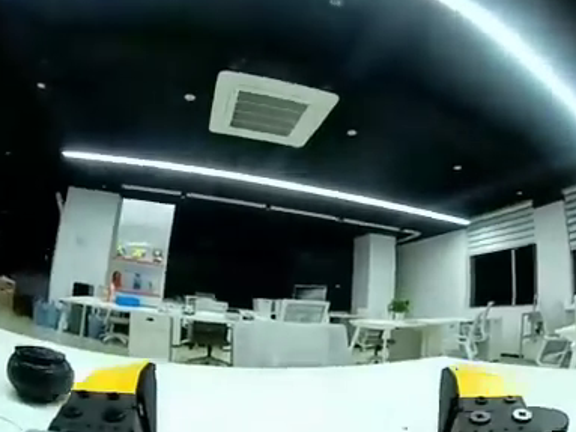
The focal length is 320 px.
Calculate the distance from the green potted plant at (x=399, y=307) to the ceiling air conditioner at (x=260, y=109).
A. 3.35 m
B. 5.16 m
A. 3.35 m
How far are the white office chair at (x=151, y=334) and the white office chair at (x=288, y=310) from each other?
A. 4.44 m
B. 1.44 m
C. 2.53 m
B. 1.44 m
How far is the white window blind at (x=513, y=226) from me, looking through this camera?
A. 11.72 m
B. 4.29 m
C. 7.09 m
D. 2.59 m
B. 4.29 m
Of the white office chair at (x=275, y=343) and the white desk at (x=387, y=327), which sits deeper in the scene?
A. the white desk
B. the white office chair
A. the white desk
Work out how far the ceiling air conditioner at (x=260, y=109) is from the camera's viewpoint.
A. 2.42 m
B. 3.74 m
A. 2.42 m
